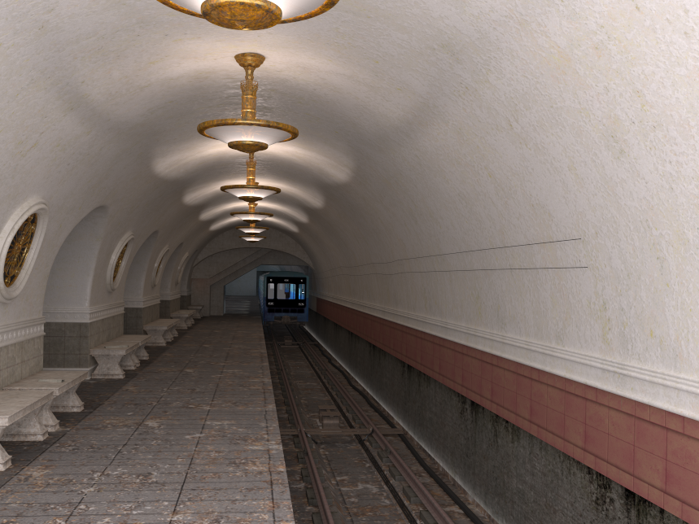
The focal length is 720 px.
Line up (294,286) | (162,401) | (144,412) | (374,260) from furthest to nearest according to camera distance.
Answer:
(294,286) → (374,260) → (162,401) → (144,412)

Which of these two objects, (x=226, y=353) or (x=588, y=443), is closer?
(x=588, y=443)

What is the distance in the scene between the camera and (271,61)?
7378mm

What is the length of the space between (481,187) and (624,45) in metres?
3.44

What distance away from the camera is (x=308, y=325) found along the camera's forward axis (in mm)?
37760

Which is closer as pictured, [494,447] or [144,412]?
[494,447]

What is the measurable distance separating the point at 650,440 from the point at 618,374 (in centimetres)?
59

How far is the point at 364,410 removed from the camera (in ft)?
50.8

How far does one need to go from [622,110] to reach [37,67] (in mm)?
4345

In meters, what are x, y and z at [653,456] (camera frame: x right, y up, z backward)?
(2.12, -1.36, -5.02)

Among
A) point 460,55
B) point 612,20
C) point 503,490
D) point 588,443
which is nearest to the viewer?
point 612,20

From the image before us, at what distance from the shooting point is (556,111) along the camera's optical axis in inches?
203

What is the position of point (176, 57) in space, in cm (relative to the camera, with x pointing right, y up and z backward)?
(-166, 196, -695)

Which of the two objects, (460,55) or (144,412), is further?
(144,412)

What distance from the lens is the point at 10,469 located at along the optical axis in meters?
6.56

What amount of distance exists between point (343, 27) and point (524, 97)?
1.68 meters

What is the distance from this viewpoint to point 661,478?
16.1 feet

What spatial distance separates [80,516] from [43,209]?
401 cm

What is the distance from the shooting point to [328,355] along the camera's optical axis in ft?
87.0

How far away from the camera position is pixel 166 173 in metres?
12.4

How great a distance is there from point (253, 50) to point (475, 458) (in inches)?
225

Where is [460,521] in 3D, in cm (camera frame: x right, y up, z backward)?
(132, -306, -845)

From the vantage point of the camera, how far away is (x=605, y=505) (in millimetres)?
5862
